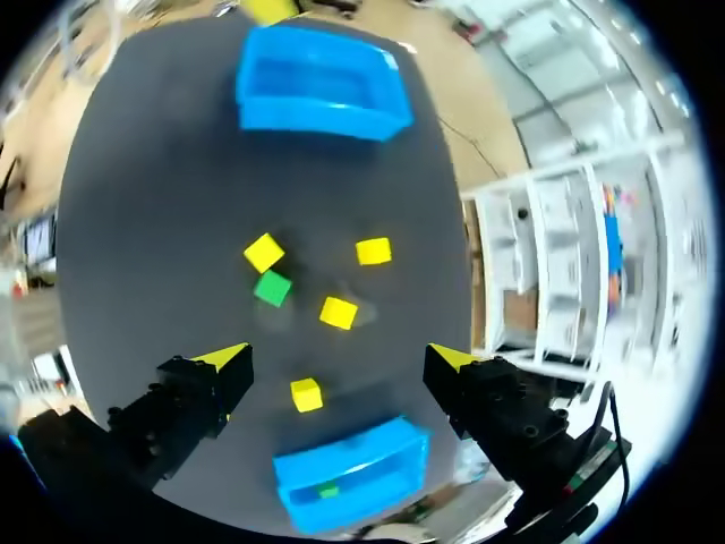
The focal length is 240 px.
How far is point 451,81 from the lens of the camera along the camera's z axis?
4.941ft

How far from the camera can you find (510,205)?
1.190m

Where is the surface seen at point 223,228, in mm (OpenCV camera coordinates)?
(-143, -42, 247)

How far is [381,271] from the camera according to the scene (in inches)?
12.69

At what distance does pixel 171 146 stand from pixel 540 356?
5.770ft

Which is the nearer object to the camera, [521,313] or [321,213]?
[321,213]

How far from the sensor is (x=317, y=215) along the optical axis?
292mm

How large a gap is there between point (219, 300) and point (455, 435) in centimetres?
53.2

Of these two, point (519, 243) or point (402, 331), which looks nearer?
point (402, 331)

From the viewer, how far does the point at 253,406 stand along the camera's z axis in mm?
246

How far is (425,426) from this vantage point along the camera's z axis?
35.1 centimetres

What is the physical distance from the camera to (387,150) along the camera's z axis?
336 millimetres

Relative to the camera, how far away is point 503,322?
1.386m

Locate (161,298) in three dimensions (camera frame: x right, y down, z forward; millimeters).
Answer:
(-215, 39, 213)

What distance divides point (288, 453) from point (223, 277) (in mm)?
264

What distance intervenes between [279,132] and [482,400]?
334 mm

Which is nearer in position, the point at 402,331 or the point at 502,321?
the point at 402,331

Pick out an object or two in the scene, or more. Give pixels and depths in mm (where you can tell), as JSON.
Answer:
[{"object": "green cube", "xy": [329, 489]}, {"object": "worktop", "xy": [159, 204], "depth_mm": 213}]
